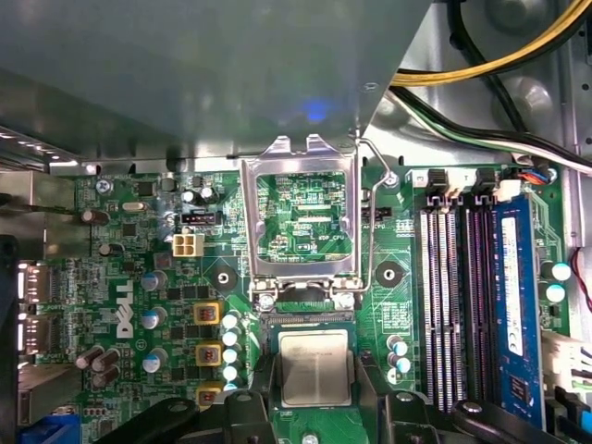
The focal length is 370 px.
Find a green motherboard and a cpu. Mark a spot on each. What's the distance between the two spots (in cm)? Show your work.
Green motherboard: pixel (139, 272), depth ≈ 16.9 cm
Cpu: pixel (317, 367), depth ≈ 15.8 cm
Gap in the image plane ≈ 9.1 cm
Depth gap = 16.9 − 15.8 = 1.1 cm
Straight-line distance = √(gap in the image plane² + depth gap²) = √(9.1² + 1.1²) = 9.2 cm
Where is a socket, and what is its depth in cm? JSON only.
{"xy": [306, 319], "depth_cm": 16.2}
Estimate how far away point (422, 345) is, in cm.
16.2
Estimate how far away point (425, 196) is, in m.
0.159
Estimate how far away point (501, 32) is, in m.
0.182
